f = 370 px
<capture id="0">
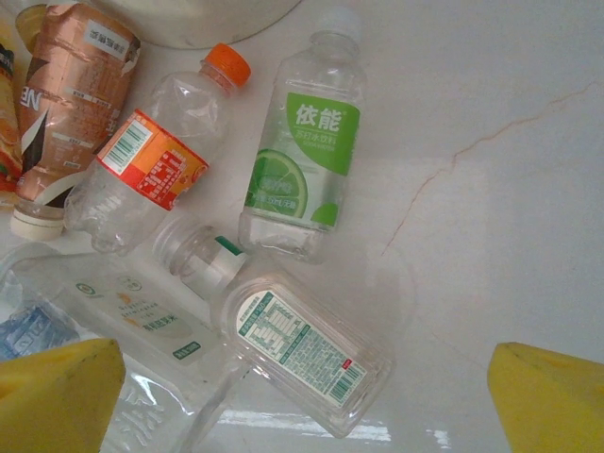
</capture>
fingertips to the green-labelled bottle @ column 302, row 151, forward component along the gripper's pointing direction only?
14 cm
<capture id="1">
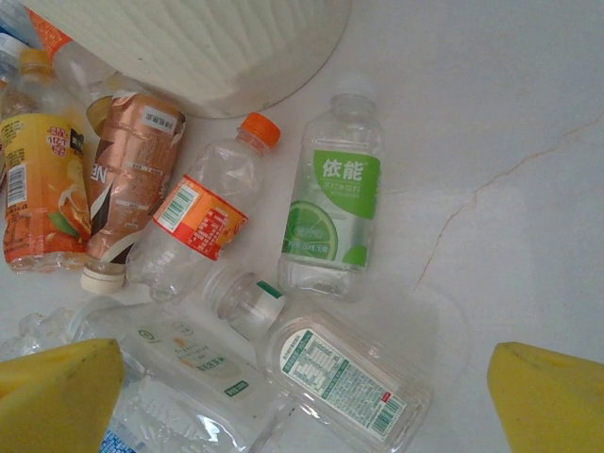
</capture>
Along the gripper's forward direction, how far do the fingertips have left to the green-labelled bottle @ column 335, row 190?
15 cm
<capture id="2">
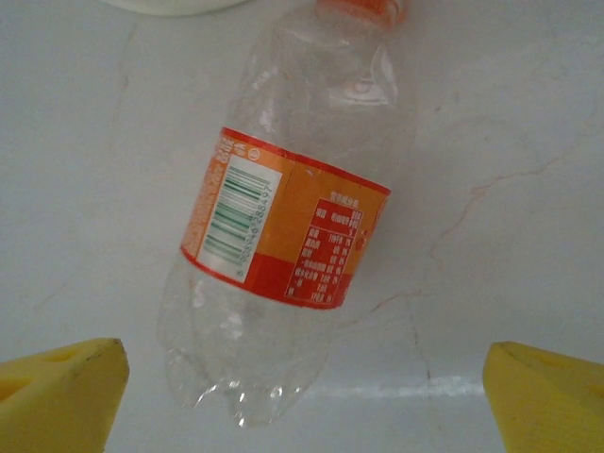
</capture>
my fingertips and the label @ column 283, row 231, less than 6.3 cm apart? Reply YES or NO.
YES
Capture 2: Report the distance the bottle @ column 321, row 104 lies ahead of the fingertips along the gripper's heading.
4 cm
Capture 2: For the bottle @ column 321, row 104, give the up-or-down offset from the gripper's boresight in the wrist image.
6 cm up
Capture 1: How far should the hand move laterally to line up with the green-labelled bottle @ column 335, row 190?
2 cm right
